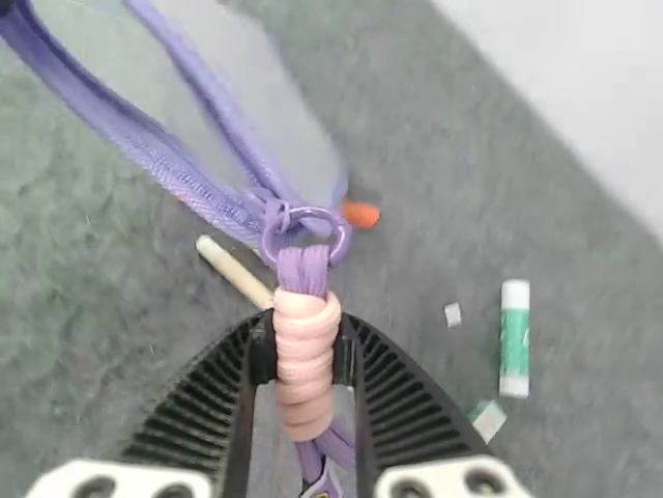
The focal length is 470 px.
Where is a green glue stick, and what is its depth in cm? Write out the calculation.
Pixel: (514, 337)
Edges: (514, 396), (515, 280)
Size in pixels = √((515 − 514)² + (396 − 280)²) = 116 px
Real size ≈ 8.4 cm
Distance = focal length × real size ÷ size in pixels = 470 × 8.4 ÷ 116 = 34.0 cm
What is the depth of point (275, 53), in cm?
37.6
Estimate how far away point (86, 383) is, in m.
0.281
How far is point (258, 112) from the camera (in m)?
0.358
